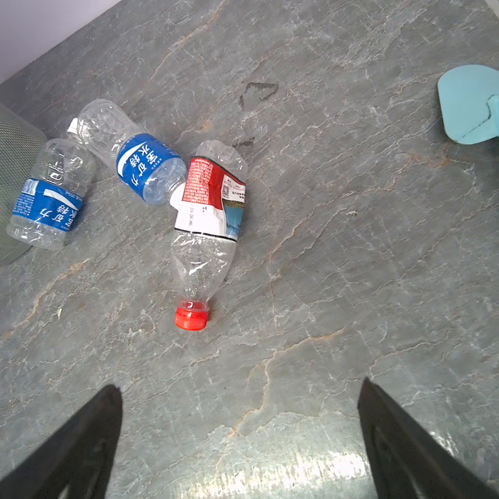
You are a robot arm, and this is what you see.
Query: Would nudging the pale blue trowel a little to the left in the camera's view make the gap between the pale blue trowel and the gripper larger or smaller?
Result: Smaller
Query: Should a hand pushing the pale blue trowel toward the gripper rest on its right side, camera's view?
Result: Yes
